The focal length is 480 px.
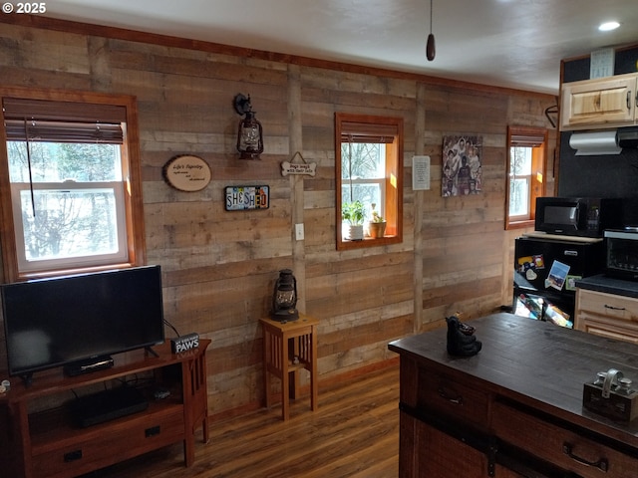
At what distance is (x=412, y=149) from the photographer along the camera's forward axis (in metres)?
4.16

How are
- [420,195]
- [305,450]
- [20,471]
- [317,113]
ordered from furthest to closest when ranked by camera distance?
[420,195]
[317,113]
[305,450]
[20,471]

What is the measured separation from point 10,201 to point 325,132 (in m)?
2.11

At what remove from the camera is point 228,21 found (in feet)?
8.52

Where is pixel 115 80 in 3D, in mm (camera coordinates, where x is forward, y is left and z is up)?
(2750, 1179, 920)

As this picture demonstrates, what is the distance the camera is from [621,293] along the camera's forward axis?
2934 millimetres

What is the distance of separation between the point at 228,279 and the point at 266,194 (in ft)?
2.12

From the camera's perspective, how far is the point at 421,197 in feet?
14.0

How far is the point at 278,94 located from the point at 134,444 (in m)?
2.39

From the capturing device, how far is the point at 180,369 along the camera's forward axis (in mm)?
2771

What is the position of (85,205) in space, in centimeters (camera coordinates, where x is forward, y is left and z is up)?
(283, 139, 20)

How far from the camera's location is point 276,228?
3.44m

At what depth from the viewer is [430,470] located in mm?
1935

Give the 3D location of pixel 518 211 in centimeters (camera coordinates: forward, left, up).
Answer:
(531, -223, 31)

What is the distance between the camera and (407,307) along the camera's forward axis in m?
4.29

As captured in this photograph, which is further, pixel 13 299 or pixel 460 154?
pixel 460 154

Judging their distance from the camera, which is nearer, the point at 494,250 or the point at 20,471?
the point at 20,471

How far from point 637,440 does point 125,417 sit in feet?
7.66

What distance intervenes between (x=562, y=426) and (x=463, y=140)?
338cm

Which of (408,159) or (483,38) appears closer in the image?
(483,38)

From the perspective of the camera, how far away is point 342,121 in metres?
3.71

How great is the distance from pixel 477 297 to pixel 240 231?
275 centimetres

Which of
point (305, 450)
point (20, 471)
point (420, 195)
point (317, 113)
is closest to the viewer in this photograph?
point (20, 471)
